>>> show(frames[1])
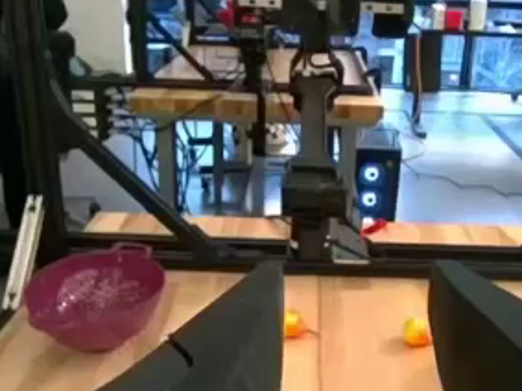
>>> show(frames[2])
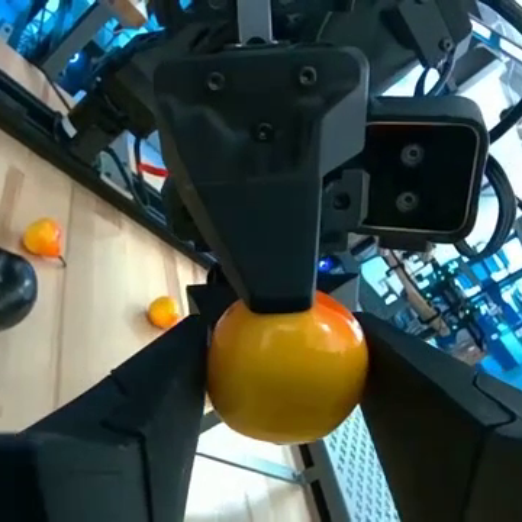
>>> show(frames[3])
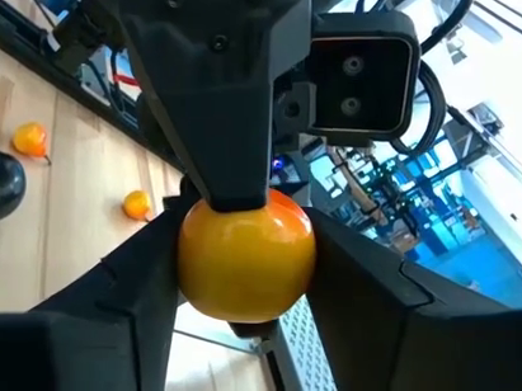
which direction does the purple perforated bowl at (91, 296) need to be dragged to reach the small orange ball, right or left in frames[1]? right
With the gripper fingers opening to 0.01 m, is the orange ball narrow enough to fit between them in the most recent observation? no
